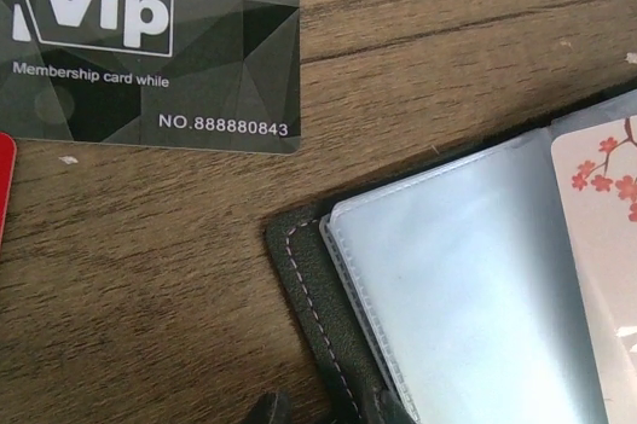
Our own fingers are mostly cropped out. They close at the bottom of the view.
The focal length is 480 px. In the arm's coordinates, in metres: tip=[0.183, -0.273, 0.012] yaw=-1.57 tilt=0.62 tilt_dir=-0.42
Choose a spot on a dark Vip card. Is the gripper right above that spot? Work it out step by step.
Dark Vip card: pixel (134, 50)
Spot straight below the gripper: (327, 420)
Offset right in the picture ≈ -0.039 m
Offset up in the picture ≈ 0.076 m
Picture right, in the arm's axes = (cos(yaw), sin(yaw)) = (cos(-1.57), sin(-1.57)) = (0.001, -1.000)
Picture up, in the arm's axes = (-sin(yaw), cos(yaw)) = (1.000, 0.001)
Move = offset right × picture right + offset up × picture up = -0.039 × (0.001, -1.000) + 0.076 × (1.000, 0.001) = (0.076, 0.039) m
Target = tip + move = (0.183, -0.273) + (0.076, 0.039) = (0.259, -0.234) m
Distance to move = √(0.076² + 0.039²) = 0.085 m
Lined up (within 0.02 m)? 0.085 ≥ 0.02, so no
